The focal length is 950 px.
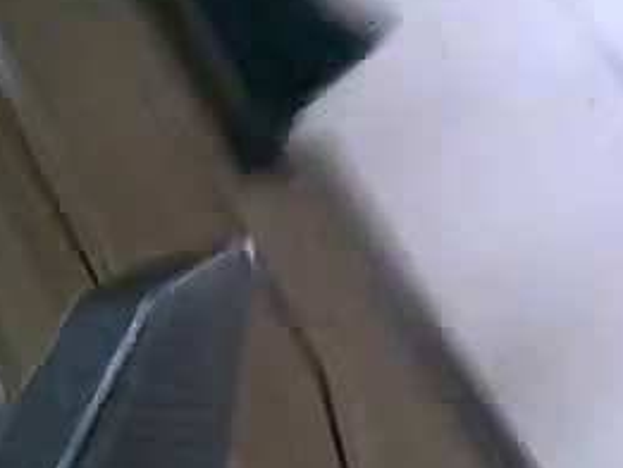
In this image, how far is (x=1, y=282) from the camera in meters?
0.211

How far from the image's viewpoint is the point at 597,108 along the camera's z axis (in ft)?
0.958

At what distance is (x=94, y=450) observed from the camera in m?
0.064

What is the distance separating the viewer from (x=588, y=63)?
300 millimetres

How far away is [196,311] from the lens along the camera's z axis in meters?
0.087

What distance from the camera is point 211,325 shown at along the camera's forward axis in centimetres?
9.0

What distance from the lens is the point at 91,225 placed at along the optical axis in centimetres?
21.2

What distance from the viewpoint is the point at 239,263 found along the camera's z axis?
0.328 ft

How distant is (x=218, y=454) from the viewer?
0.294ft
